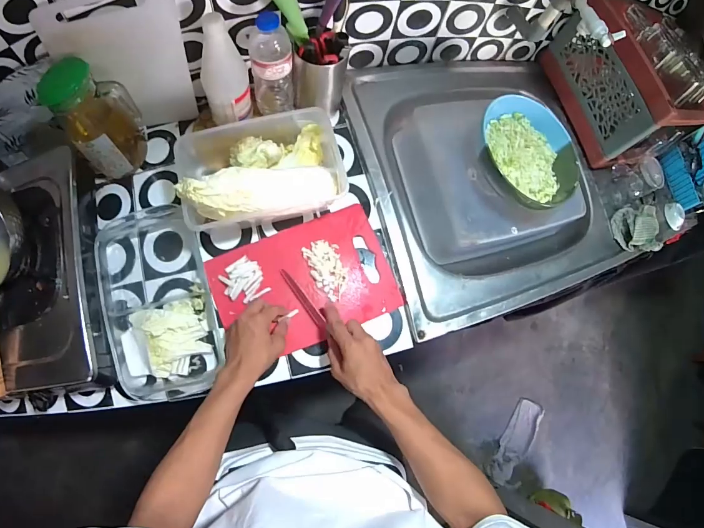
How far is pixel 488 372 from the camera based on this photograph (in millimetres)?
1459

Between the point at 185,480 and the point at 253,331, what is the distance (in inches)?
8.56

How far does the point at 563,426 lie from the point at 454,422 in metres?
0.578

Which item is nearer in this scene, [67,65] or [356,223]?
[67,65]

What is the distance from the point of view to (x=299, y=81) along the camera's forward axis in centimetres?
56.8

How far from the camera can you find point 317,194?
1.853 feet

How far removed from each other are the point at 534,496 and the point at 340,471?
1.413 m

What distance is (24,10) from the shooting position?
0.268 metres

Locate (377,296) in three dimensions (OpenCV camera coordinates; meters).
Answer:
(0.042, 0.051, 0.615)

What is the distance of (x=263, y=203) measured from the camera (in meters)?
0.517

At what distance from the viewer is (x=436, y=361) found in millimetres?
1425

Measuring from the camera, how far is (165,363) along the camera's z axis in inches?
20.37

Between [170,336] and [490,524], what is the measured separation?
1.655 feet

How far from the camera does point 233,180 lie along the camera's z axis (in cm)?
48.1

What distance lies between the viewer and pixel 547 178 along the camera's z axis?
617 millimetres

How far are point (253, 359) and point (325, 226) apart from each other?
244 millimetres

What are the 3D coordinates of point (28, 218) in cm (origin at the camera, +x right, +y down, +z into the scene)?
(-50.3, -7.1, 44.4)

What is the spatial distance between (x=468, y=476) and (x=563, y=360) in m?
1.441

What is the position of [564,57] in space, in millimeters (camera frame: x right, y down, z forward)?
(510, -452, 687)

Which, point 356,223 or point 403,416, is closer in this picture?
point 403,416

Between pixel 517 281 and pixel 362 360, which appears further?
pixel 517 281
